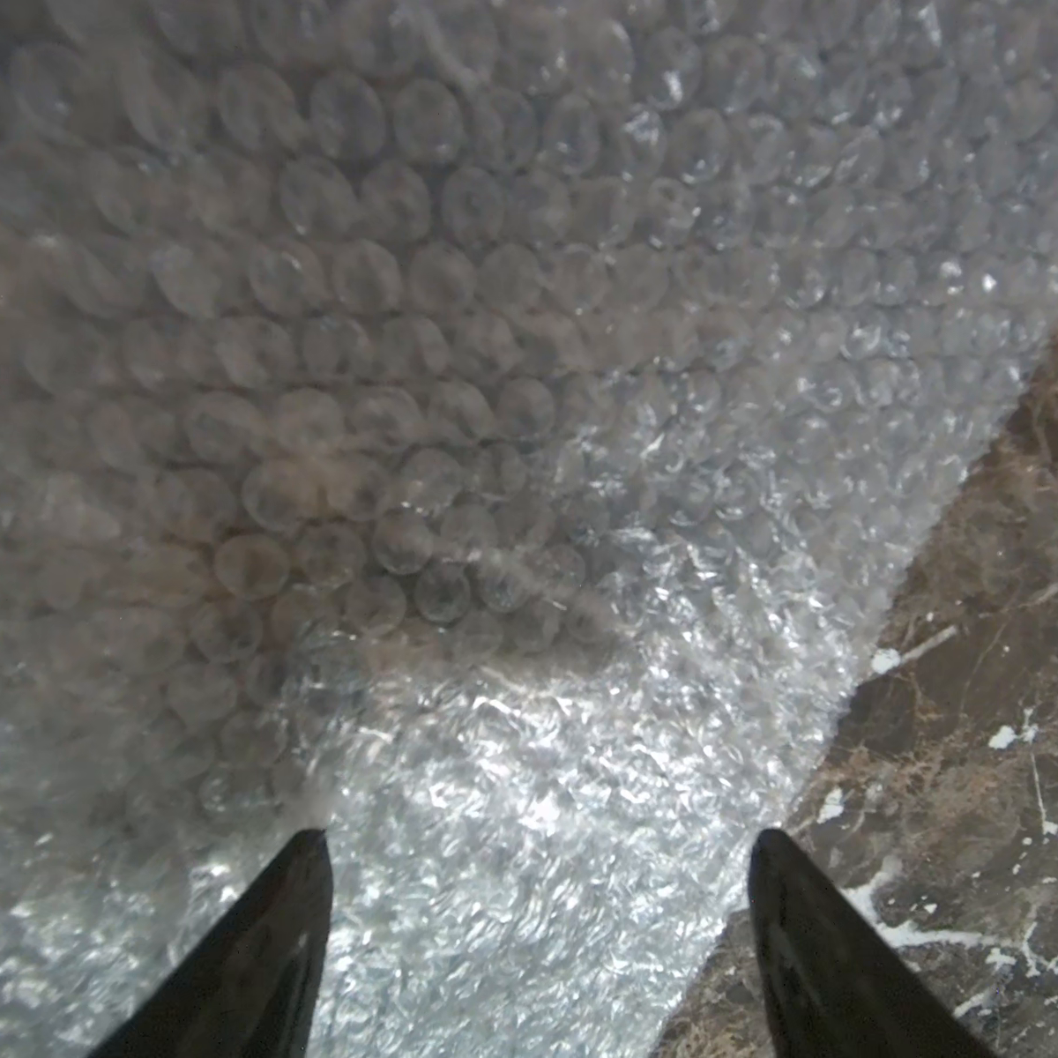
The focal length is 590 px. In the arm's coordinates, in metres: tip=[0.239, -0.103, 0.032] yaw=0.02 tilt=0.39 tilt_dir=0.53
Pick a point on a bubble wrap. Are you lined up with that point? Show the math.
Bubble wrap: at (354, 406)
Going straight down, the gripper lands at: (496, 769)
Offset right in the image ≈ -0.022 m
Offset up in the image ≈ 0.066 m
Image right, in the arm's axes = (cos(yaw), sin(yaw)) = (cos(0.02), sin(0.02)) = (1.000, 0.020)
Image up, in the arm's axes = (-sin(yaw), cos(yaw)) = (-0.020, 1.000)
Move = offset right × image right + offset up × image up = -0.022 × (1.000, 0.020) + 0.066 × (-0.020, 1.000) = (-0.023, 0.066) m
New position = tip + move = (0.239, -0.103) + (-0.023, 0.066) = (0.216, -0.037) m
Distance to move = √((-0.023)² + 0.066²) = 0.070 m
Lined up (within 0.02 m)? 0.070 ≥ 0.02, so no
